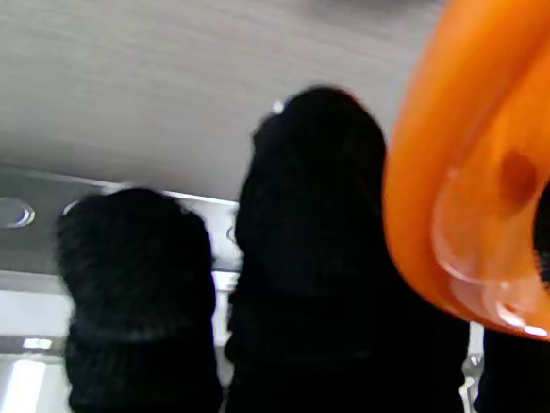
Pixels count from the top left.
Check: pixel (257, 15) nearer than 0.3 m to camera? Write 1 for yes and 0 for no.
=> 1
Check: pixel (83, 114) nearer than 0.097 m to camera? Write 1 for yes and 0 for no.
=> 0
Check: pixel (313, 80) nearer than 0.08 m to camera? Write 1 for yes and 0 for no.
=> 0
